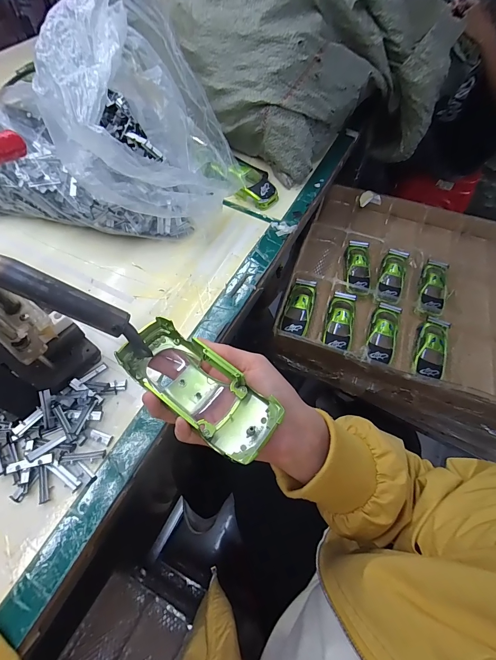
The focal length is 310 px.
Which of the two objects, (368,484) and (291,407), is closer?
(291,407)

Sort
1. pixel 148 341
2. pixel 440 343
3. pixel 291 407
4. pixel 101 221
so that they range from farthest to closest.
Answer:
pixel 440 343
pixel 101 221
pixel 148 341
pixel 291 407

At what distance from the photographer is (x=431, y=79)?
0.592 meters

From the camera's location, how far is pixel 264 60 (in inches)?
19.05

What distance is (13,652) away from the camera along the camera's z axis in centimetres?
24.5

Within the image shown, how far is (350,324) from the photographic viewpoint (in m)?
0.570

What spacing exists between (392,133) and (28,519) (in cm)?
93.9

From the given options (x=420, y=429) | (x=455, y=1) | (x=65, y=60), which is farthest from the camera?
(x=455, y=1)

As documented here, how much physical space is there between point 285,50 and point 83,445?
0.619 metres

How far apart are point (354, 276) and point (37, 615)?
0.674 metres

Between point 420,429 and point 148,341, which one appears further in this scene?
point 420,429

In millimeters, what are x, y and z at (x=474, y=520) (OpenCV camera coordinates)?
(168, 141, 228)

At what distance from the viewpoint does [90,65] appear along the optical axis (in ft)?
1.031

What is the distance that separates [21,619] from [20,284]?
0.286 m

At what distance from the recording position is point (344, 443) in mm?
250

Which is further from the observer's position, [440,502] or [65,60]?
[65,60]

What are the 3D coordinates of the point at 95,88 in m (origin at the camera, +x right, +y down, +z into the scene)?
(-0.150, -0.238, 0.303)

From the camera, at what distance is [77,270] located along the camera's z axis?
0.441m

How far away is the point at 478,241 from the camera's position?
2.386 feet

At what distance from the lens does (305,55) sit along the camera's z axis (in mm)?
480

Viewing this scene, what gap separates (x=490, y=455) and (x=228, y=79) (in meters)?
0.861

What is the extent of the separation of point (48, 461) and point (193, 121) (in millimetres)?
492

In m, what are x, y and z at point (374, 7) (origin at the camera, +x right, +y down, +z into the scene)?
(0.231, -0.590, 0.562)
